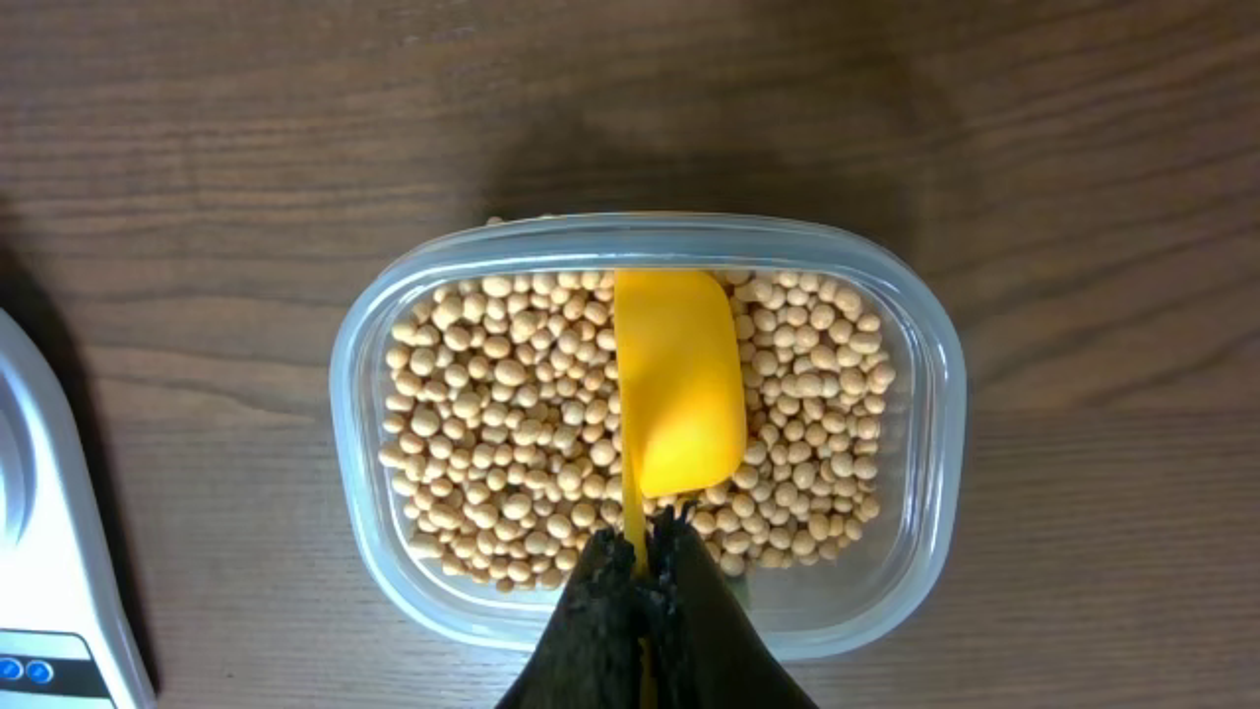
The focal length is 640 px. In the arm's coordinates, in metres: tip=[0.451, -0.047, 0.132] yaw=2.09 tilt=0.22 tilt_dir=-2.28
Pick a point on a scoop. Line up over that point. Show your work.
Scoop: pixel (680, 377)
Spot straight below the gripper: (644, 437)
Error right in the picture ≈ 0.008 m
Error up in the picture ≈ 0.014 m
Picture right, in the arm's axes = (cos(yaw), sin(yaw)) = (cos(2.09), sin(2.09)) = (-0.496, 0.868)
Picture up, in the arm's axes = (-sin(yaw), cos(yaw)) = (-0.868, -0.496)
Move = error right · picture right + error up · picture up = 0.008 · (-0.496, 0.868) + 0.014 · (-0.868, -0.496) = (-0.016, 0.000) m
Goal = tip + move = (0.451, -0.047) + (-0.016, 0.000) = (0.435, -0.047) m
Distance to move = √((-0.016)² + 0.000²) = 0.016 m
Lined up to begin with (within 0.02 m)? 0.016 < 0.02, so yes
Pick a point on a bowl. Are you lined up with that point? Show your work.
Bowl: pixel (823, 607)
Spot straight below the gripper: (644, 437)
Error right in the picture ≈ 0.049 m
Error up in the picture ≈ -0.053 m
Picture right, in the arm's axes = (cos(yaw), sin(yaw)) = (cos(2.09), sin(2.09)) = (-0.496, 0.868)
Picture up, in the arm's axes = (-sin(yaw), cos(yaw)) = (-0.868, -0.496)
Move = error right · picture right + error up · picture up = 0.049 · (-0.496, 0.868) + (-0.053) · (-0.868, -0.496) = (0.022, 0.069) m
Goal = tip + move = (0.451, -0.047) + (0.022, 0.069) = (0.473, 0.022) m
Distance to move = √(0.022² + 0.069²) = 0.072 m
Lined up (within 0.02 m)? 0.072 ≥ 0.02, so no
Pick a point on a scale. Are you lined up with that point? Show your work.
Scale: pixel (71, 668)
Spot straight below the gripper: (644, 437)
Error right in the picture ≈ -0.250 m
Error up in the picture ≈ -0.141 m
Picture right, in the arm's axes = (cos(yaw), sin(yaw)) = (cos(2.09), sin(2.09)) = (-0.496, 0.868)
Picture up, in the arm's axes = (-sin(yaw), cos(yaw)) = (-0.868, -0.496)
Move = error right · picture right + error up · picture up = -0.250 · (-0.496, 0.868) + (-0.141) · (-0.868, -0.496) = (0.246, -0.147) m
Goal = tip + move = (0.451, -0.047) + (0.246, -0.147) = (0.697, -0.194) m
Distance to move = √(0.246² + (-0.147)²) = 0.287 m
Lined up (within 0.02 m)? 0.287 ≥ 0.02, so no
